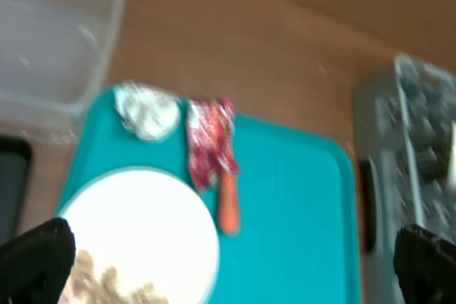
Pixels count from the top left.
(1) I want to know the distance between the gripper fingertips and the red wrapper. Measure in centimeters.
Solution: 37.6 cm.
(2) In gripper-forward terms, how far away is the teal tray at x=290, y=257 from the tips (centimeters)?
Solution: 26.6 cm.
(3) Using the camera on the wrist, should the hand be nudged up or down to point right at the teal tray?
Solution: Down.
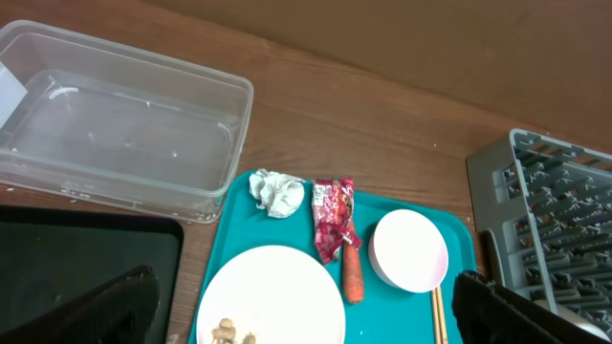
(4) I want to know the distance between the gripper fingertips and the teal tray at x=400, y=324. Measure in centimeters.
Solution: 41.7 cm.
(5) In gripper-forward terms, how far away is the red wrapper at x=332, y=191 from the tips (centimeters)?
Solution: 34.5 cm.
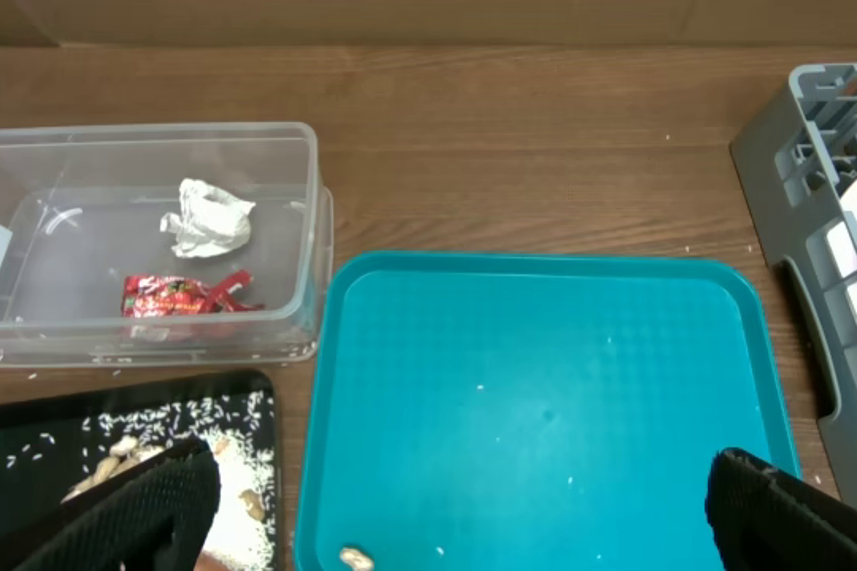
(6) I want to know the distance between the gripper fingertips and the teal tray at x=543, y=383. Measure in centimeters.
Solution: 37.9 cm.
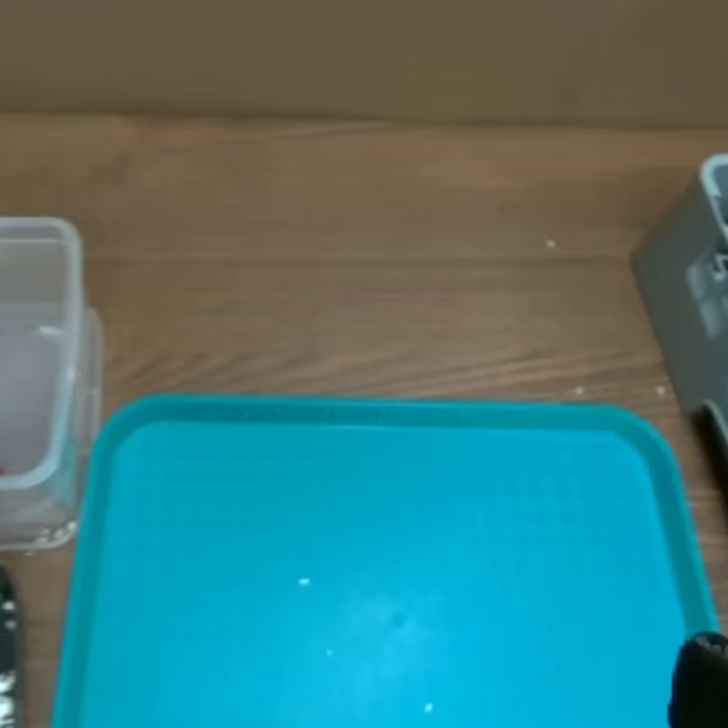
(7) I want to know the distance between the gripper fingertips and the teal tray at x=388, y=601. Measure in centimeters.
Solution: 38.9 cm.
